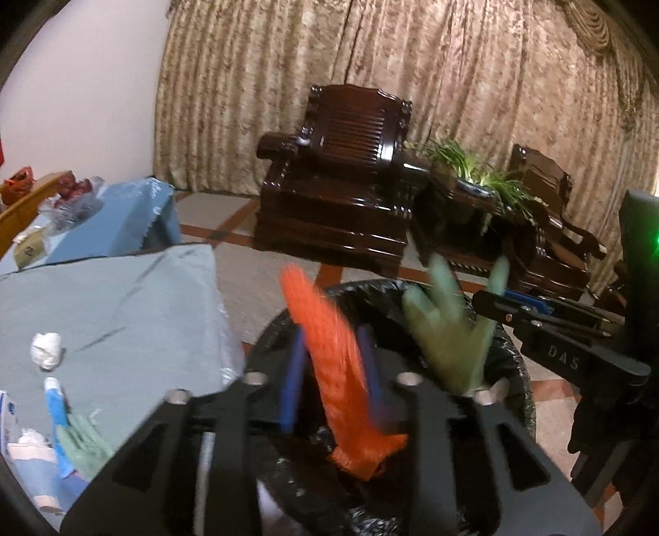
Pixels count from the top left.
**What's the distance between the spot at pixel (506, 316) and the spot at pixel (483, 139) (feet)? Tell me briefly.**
Approximately 6.5 feet.

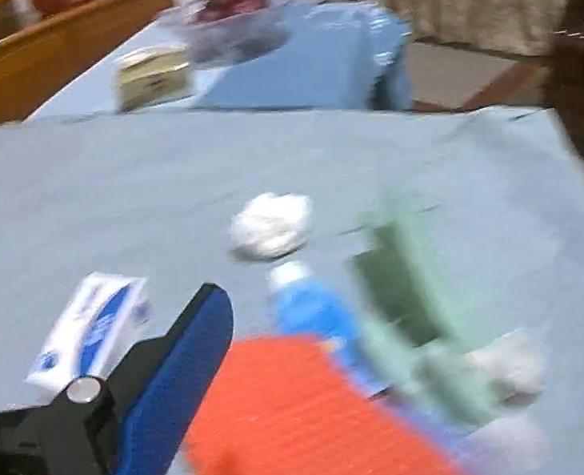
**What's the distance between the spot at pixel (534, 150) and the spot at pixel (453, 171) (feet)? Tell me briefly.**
Approximately 0.3 feet.

